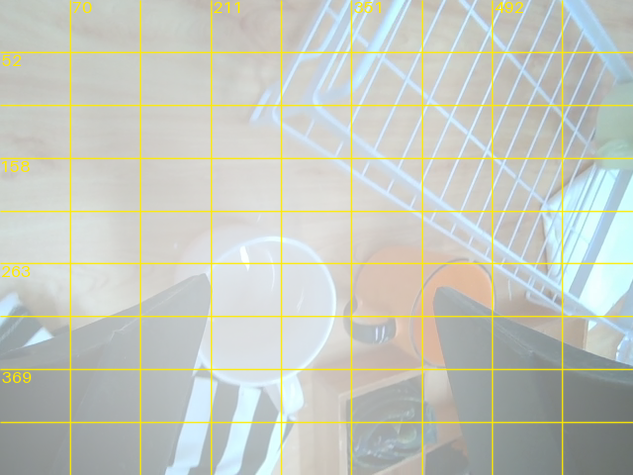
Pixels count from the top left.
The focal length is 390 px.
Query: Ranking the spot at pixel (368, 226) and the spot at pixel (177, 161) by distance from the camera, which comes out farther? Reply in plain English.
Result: For the spot at pixel (368, 226) versus the spot at pixel (177, 161), the deeper object is the spot at pixel (368, 226).
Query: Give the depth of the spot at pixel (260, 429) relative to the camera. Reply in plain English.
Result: The scene depth at the spot at pixel (260, 429) is 12.2 inches.
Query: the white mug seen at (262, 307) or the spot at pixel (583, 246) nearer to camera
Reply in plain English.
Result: Between the white mug seen at (262, 307) and the spot at pixel (583, 246), the lens is nearest to the white mug seen at (262, 307).
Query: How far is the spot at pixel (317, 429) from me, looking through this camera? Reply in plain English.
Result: The spot at pixel (317, 429) appears at a camera distance of 13.6 inches.
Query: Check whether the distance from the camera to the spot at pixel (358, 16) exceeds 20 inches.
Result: no
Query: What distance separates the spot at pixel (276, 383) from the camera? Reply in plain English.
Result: The distance from the camera to the spot at pixel (276, 383) is 9.6 inches.
